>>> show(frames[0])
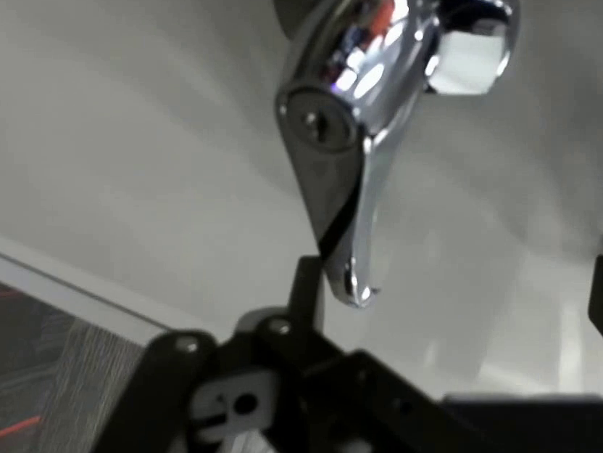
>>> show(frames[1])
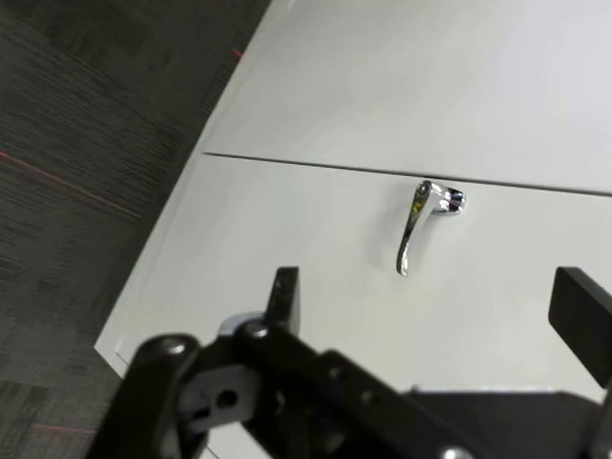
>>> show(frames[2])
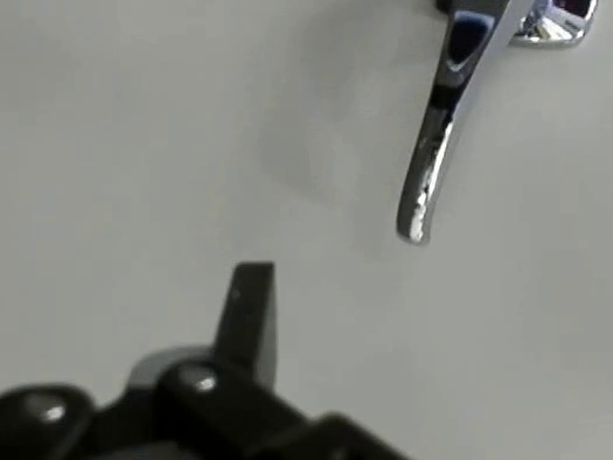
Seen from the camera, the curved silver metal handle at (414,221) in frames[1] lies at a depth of 491 millimetres.
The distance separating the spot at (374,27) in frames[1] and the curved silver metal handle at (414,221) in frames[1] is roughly 408 millimetres.
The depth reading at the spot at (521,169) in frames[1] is 468 millimetres.
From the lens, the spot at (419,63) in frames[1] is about 641 millimetres away.
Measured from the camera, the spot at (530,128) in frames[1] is 483 millimetres away.
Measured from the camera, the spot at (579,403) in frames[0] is 91 millimetres away.
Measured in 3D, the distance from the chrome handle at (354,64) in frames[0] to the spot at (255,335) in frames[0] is 60 millimetres.
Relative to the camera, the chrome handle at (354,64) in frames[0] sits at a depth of 105 millimetres.
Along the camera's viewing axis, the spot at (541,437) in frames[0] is 84 millimetres out.
